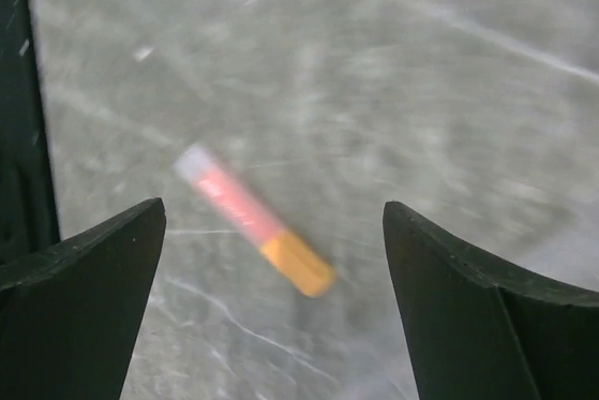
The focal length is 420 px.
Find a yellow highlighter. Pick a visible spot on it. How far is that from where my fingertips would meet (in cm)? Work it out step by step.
Where the fingertips would meet: pixel (270, 211), depth ≈ 14.9 cm
Yellow highlighter: pixel (275, 241), depth ≈ 25.2 cm
Ahead = object depth - fingertip depth = 25.2 - 14.9 = 10.3 cm
Right of the fingertips ≈ -0.1 cm
Down from the fingertips ≈ 3.1 cm
Straight-line distance = √(ahead² + right² + down²) = √(10.3² + (-0.1)² + 3.1²) = 10.8 cm
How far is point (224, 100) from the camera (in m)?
0.26
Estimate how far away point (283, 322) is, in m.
0.28
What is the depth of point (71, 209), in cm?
28.9
